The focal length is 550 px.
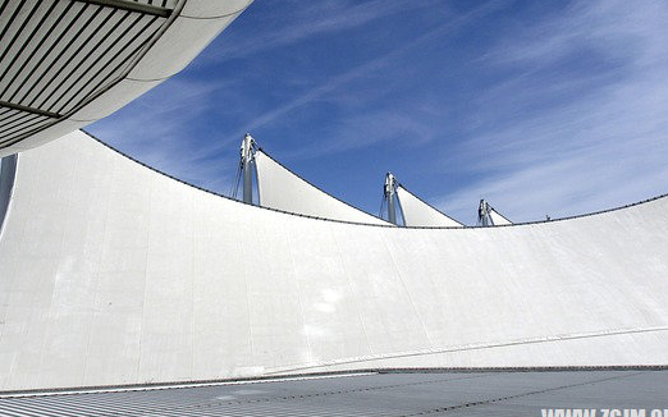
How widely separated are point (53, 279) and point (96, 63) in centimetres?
870

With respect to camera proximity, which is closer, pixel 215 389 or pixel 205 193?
pixel 215 389

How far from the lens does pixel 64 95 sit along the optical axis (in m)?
5.30

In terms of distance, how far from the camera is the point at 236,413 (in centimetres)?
556

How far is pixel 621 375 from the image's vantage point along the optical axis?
31.4ft

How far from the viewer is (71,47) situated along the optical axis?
4.41 meters

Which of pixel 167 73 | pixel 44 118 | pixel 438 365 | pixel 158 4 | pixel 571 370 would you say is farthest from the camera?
pixel 438 365

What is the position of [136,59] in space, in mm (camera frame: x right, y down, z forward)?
(-1665, -1255, 4506)

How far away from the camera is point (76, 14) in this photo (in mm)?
3878

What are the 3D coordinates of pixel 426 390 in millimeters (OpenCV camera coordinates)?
(1268, 2507, 7730)

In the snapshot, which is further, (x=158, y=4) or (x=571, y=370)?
(x=571, y=370)

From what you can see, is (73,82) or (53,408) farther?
(53,408)

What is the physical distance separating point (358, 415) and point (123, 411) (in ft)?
8.28

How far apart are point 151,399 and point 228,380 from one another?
366 centimetres

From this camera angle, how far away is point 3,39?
14.0 ft

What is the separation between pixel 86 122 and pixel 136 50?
78.3 inches

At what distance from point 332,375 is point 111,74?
8598mm

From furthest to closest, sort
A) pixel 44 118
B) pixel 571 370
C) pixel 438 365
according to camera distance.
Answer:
1. pixel 438 365
2. pixel 571 370
3. pixel 44 118

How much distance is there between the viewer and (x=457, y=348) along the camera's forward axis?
16351mm

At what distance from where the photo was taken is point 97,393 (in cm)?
817

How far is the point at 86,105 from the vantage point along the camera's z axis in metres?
5.46

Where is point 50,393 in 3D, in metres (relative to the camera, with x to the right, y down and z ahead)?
(-4.20, 2.74, 8.02)

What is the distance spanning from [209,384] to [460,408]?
5.33 m
